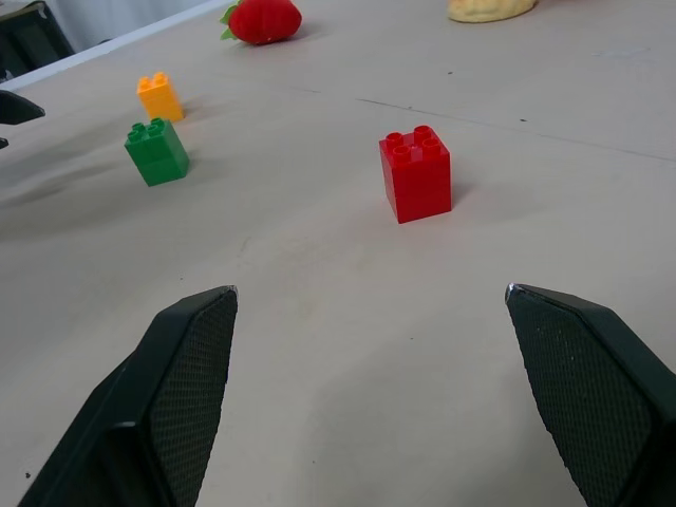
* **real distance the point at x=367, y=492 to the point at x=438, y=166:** 0.15 m.
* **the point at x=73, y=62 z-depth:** 0.72 m.
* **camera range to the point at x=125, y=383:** 0.06 m.
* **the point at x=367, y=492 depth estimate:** 0.12 m.
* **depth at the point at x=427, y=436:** 0.13 m.
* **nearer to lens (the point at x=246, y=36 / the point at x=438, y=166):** The point at x=438, y=166.
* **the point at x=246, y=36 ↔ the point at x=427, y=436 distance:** 0.55 m.
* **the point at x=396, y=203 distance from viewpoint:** 0.22 m.
